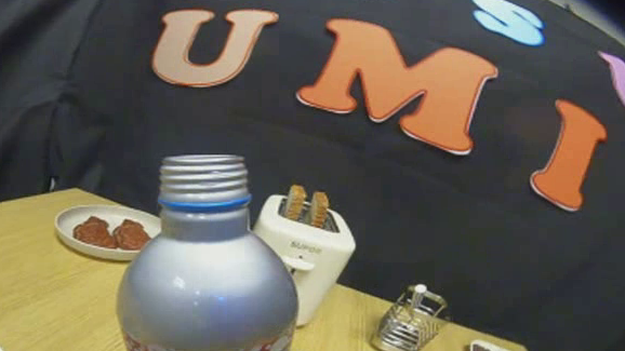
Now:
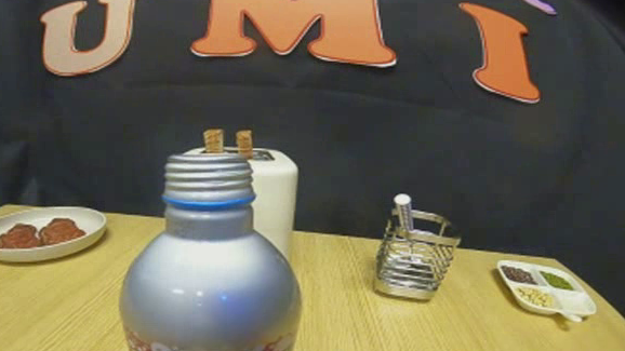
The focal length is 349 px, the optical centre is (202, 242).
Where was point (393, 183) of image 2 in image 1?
[419, 260]
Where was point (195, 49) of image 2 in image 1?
[300, 94]
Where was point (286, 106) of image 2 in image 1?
[359, 170]
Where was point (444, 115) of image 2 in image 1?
[489, 213]
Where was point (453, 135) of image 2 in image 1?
[490, 232]
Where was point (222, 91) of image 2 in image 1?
[310, 142]
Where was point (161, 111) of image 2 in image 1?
[248, 143]
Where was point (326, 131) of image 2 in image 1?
[385, 201]
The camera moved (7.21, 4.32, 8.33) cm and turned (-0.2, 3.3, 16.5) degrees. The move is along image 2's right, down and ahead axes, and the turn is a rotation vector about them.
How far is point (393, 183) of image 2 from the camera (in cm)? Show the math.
Same point in image 1: (419, 260)
Lens distortion: too large to triangulate
Depth ≈ 63.1 cm
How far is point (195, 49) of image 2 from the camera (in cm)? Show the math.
Same point in image 1: (300, 94)
Lens distortion: too large to triangulate
Depth ≈ 63.5 cm
